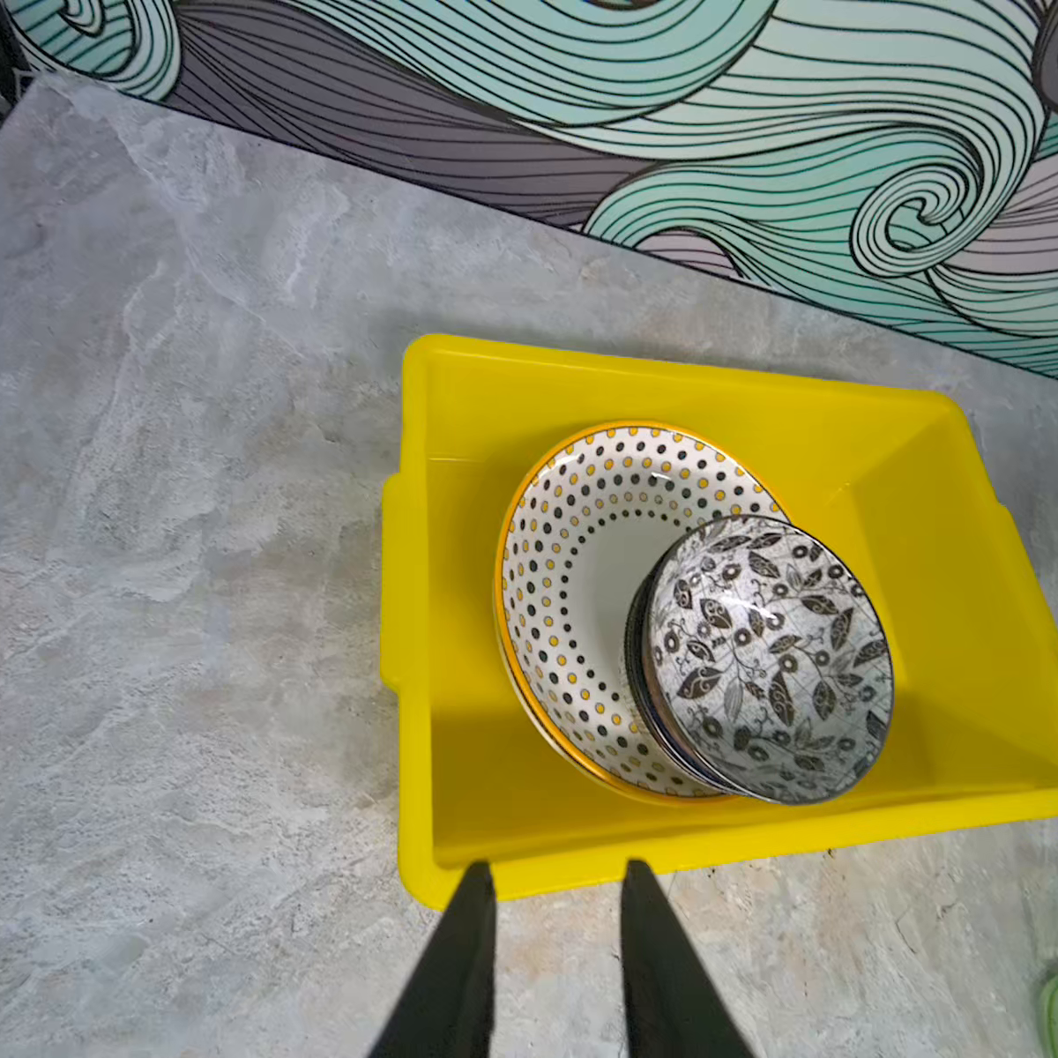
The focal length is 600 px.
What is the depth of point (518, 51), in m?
0.427
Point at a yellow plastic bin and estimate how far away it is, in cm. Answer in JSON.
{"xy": [988, 755], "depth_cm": 36.2}
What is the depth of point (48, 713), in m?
0.283
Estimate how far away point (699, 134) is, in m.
0.468
